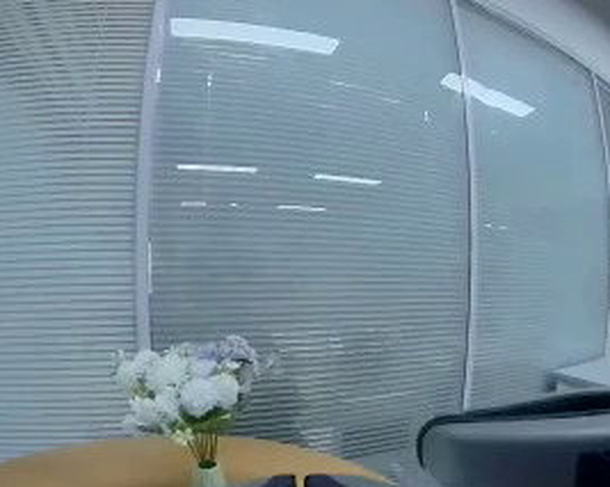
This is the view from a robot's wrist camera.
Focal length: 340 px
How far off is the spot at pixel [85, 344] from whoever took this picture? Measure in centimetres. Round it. 75 cm
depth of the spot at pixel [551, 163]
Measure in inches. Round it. 56 in
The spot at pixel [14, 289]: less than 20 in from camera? nope
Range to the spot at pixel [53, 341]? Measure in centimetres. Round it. 73 cm
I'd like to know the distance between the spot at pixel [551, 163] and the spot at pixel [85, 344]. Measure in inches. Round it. 75 in
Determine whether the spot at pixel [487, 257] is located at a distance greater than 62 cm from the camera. yep
